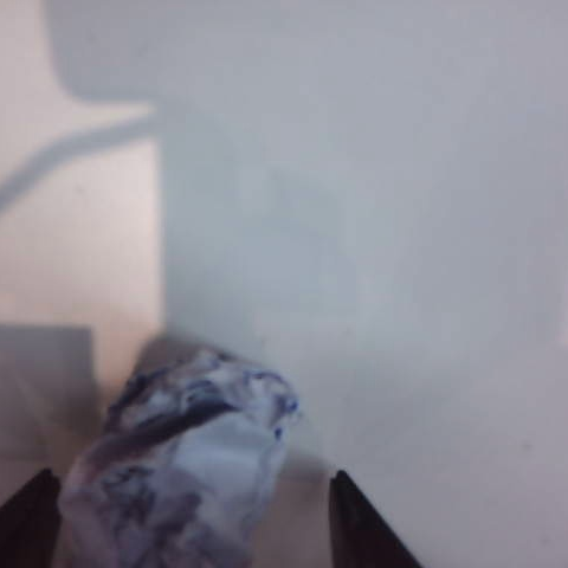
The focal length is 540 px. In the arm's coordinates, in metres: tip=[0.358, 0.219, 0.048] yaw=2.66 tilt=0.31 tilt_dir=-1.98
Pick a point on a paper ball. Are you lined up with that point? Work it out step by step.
Paper ball: at (184, 463)
Going straight down, the gripper lands at: (199, 491)
Offset right in the picture ≈ -0.002 m
Offset up in the picture ≈ 0.012 m
Picture right, in the arm's axes = (cos(yaw), sin(yaw)) = (cos(2.66), sin(2.66)) = (-0.886, 0.463)
Picture up, in the arm's axes = (-sin(yaw), cos(yaw)) = (-0.463, -0.886)
Move = offset right * picture right + offset up * picture up = -0.002 * (-0.886, 0.463) + 0.012 * (-0.463, -0.886) = (-0.004, -0.012) m
Target = tip + move = (0.358, 0.219) + (-0.004, -0.012) = (0.354, 0.207) m
Length of the move = sqrt((-0.004)^2 + (-0.012)^2) = 0.013 m
Lined up (within 0.02 m)? 0.013 < 0.02, so yes
